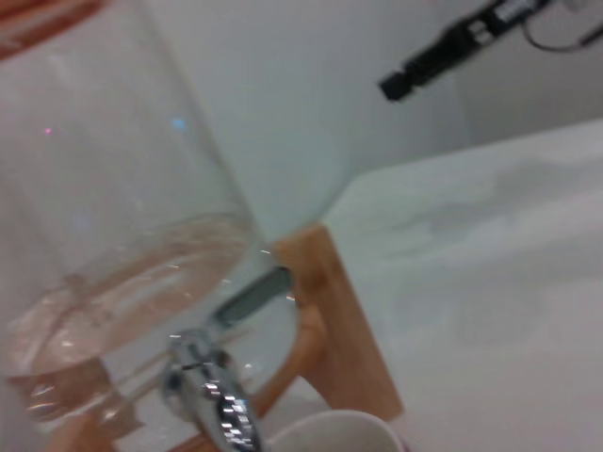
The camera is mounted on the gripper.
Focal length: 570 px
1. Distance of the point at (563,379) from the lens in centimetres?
34.6
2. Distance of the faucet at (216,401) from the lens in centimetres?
21.8
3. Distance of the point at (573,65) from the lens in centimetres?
103.1
